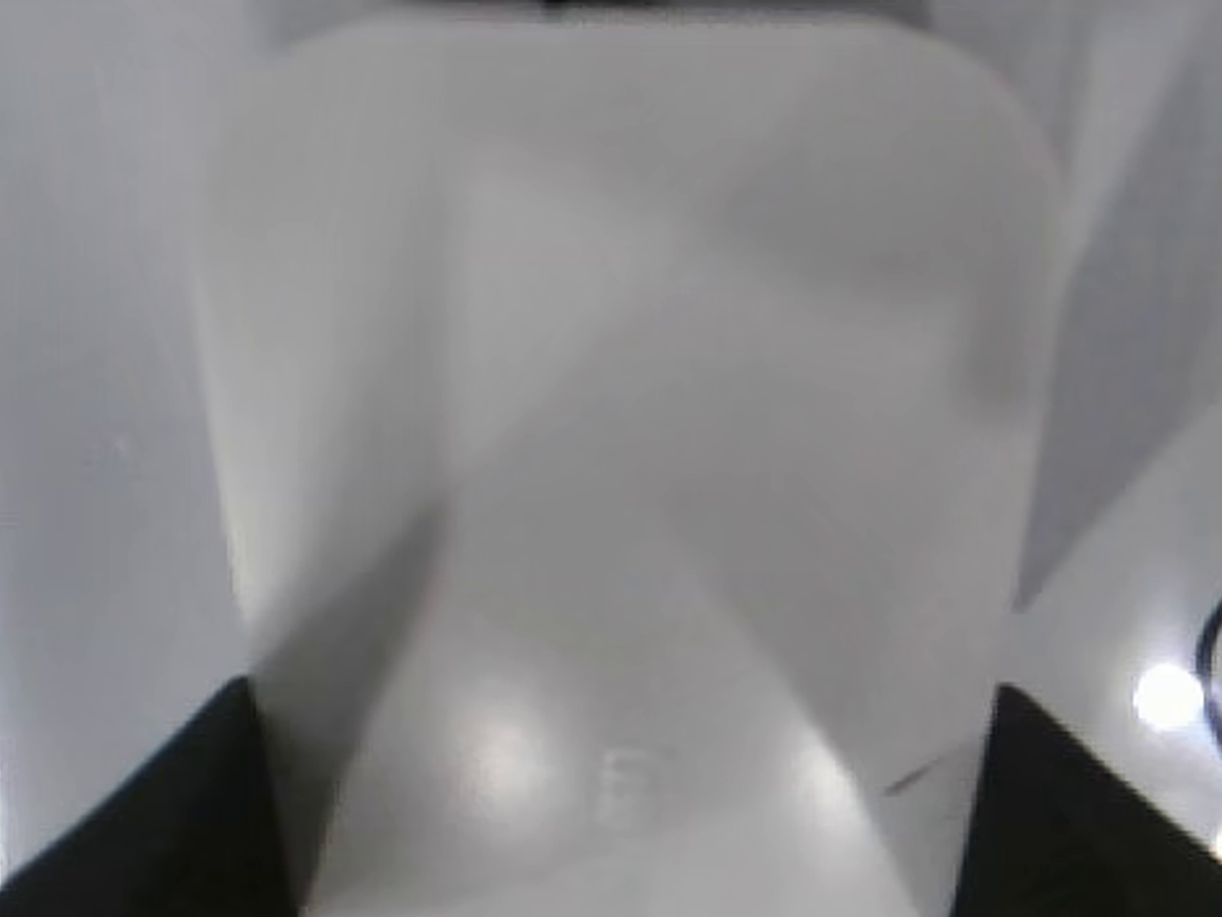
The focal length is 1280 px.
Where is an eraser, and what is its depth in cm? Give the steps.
Position in the image: (625, 427)
Endpoints: (236, 583), (1011, 583)
Size in the image = 1011 − 236 = 775 px
True size ≈ 6.1 cm
Depth = focal length × true size ÷ size in the image = 1280 × 6.1 ÷ 775 = 10.1 cm
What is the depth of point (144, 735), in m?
0.151
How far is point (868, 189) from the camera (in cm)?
8.6
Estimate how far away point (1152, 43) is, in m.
0.101
